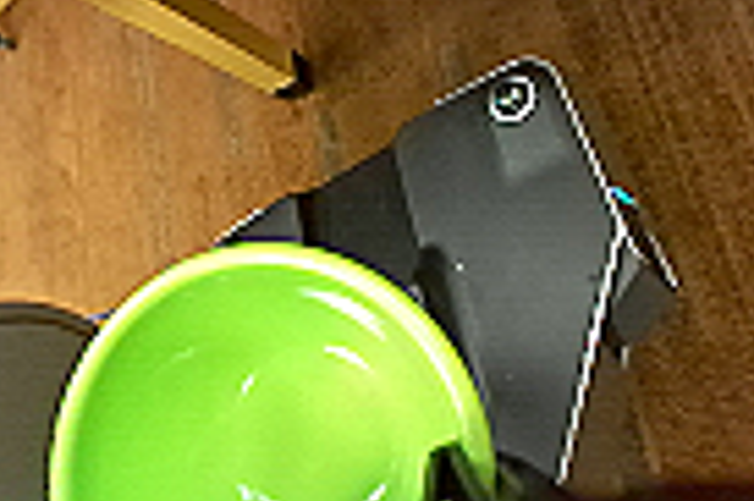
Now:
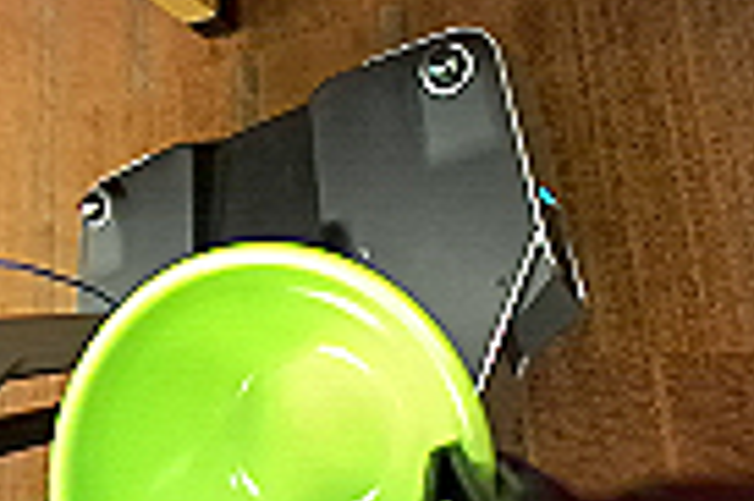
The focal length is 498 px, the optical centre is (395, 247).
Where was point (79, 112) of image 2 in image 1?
[187, 182]
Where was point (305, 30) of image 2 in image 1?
[372, 79]
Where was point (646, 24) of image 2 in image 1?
[700, 18]
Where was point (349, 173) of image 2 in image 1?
[437, 201]
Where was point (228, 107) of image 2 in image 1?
[313, 159]
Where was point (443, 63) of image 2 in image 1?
[508, 95]
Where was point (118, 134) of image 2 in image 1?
[221, 196]
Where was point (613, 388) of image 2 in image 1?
[724, 370]
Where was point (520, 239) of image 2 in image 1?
[602, 237]
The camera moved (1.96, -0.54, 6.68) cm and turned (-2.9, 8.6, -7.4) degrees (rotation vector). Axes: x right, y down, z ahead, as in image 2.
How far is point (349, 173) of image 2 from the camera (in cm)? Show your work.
In image 1: (437, 201)
Lens distortion: small
Without the rotation = (437, 201) rotated by (2.9, -8.6, 7.4) degrees = (370, 177)
Shift in x = 370 - 349 = 21 px
Pixels from centre = 370 - 395 = -25 px
Depth = (focal length * move right - pixels from centre * move ahead) / shift = (498 * 1.96 - (-25) * 6.68) / 21 = (976.08 - (-167)) / 21 = 1143.08 / 21 = 54.4 cm
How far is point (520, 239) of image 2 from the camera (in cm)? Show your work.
In image 1: (602, 237)
Lens distortion: small
Without the rotation = (602, 237) rotated by (2.9, -8.6, 7.4) degrees = (520, 234)
Shift in y = 234 - 239 = -5 px, too small to triangulate
Depth ~ 45.6 cm
